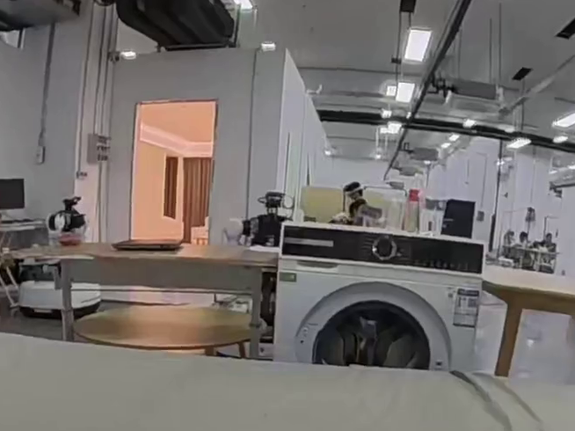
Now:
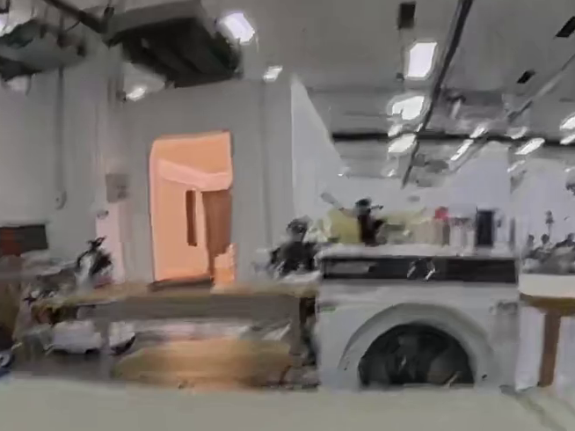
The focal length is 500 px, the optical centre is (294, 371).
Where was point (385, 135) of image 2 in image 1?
[374, 117]
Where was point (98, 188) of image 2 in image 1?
[79, 148]
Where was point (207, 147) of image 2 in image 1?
[192, 114]
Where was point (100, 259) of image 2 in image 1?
[74, 218]
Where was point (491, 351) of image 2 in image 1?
[448, 337]
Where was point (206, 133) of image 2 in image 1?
[192, 100]
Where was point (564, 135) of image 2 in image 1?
[555, 134]
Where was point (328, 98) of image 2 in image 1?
[320, 76]
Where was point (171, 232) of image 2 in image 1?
[148, 198]
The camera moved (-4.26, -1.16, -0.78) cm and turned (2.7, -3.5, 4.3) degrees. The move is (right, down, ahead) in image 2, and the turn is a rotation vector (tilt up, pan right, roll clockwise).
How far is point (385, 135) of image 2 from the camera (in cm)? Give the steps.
Match in image 1: (374, 117)
Lens distortion: too large to triangulate
Depth by eye ≈ 808.2 cm
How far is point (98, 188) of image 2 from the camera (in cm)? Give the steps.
Match in image 1: (79, 148)
Lens distortion: too large to triangulate
Depth by eye ≈ 580.0 cm
